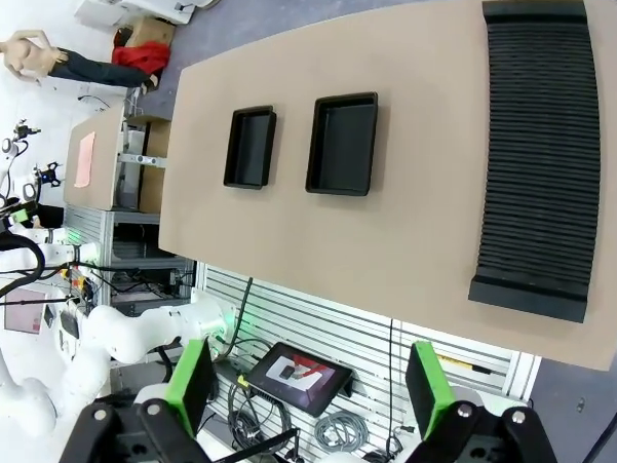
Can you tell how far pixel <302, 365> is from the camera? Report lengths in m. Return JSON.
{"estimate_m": 0.864}
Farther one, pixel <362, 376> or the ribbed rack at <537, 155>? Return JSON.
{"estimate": "pixel <362, 376>"}
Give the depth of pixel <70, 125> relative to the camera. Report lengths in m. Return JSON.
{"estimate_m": 2.837}
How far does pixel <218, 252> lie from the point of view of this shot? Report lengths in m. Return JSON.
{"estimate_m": 0.924}
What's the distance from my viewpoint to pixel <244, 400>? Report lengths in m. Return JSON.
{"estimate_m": 1.034}
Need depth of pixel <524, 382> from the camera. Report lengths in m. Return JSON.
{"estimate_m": 0.576}
